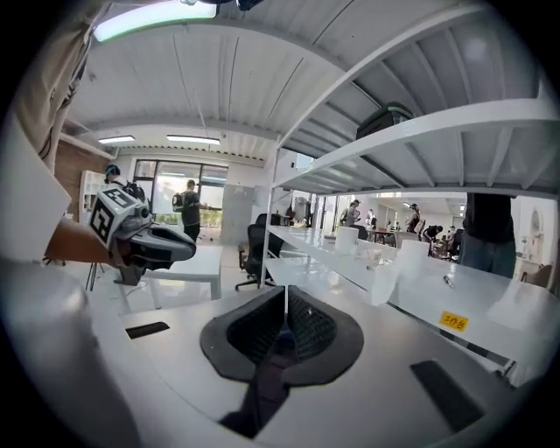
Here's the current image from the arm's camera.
how far away is the spot at pixel 386,117 from the camera in this shot
Report lengths in meters. Digits only. 0.34
What's the distance from my viewpoint to the spot at pixel 243,200? Report lengths in meters. Digits only. 4.01
Depth reading at the spot at pixel 362,233? Report lengths in meters. Digits only. 2.28
What's the distance to the spot at pixel 219,118 from the camera position? Report lengths in meters. Digits only. 2.04
Work out how far the spot at pixel 347,200 is from the camera's viewpoint. Report lengths in meters. Digits only. 6.49
What distance is the spot at pixel 276,131 from the camera at? Report lengths in meters. Digits only. 2.51
From the camera, how far is the spot at pixel 168,179? Report lengths in meters. Digits only. 3.52
